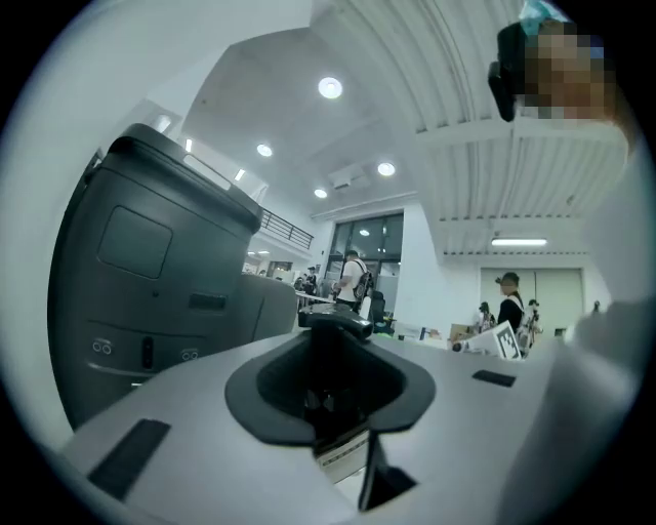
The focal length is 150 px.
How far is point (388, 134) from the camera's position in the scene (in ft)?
10.193

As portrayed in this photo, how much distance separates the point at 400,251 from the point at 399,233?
67.0 cm

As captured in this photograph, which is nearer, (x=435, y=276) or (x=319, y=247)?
(x=435, y=276)

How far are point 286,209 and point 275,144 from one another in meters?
2.519

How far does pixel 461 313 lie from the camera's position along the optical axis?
9.881 ft

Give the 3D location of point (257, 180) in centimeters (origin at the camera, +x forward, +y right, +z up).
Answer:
(514.7, -251.8, 282.8)

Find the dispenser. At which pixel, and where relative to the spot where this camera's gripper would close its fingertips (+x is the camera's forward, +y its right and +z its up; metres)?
(330,359), offset (-0.020, -0.005, -0.014)

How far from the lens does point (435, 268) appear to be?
3736mm

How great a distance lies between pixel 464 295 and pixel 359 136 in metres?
4.961

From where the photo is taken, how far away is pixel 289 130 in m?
3.539

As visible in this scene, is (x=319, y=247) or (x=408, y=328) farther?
(x=319, y=247)

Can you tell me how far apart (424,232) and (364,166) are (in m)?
2.720

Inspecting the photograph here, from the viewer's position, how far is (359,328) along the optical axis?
83 millimetres

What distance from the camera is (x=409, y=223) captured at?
14.754 ft

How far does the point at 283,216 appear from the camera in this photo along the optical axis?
19.258ft

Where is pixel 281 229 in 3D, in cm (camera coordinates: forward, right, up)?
(581.6, -171.1, 107.4)

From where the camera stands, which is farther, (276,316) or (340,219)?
(340,219)

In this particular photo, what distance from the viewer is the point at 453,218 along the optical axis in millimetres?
2294
